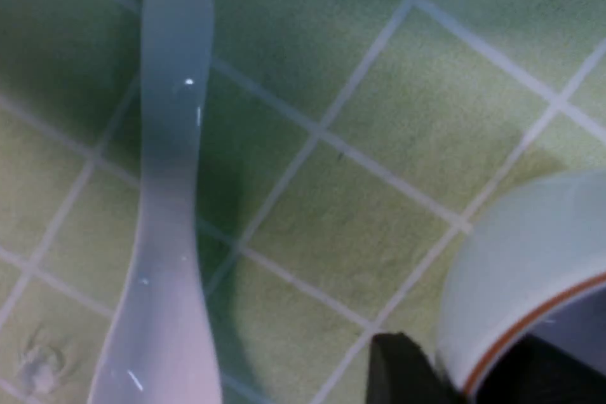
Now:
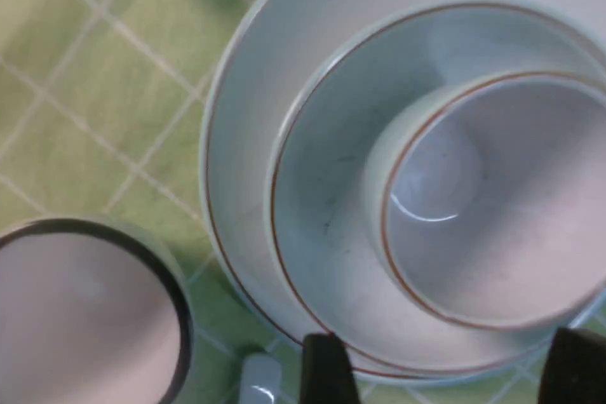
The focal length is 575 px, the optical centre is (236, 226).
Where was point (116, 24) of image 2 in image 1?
out of view
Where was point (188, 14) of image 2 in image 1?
out of view
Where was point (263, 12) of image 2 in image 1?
out of view
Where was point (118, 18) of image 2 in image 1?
out of view
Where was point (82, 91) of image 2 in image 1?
out of view
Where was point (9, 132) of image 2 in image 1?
out of view
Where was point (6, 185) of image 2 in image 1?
out of view
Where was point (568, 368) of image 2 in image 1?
on the gripper
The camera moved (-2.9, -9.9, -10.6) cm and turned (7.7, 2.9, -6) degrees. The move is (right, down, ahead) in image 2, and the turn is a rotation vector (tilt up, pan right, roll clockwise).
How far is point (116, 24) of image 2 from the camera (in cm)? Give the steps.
Same point in image 1: out of view, so can't triangulate
Depth by eye: about 22.8 cm
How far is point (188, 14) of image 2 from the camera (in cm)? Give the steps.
Same point in image 1: out of view, so can't triangulate
Depth by eye: about 22.7 cm
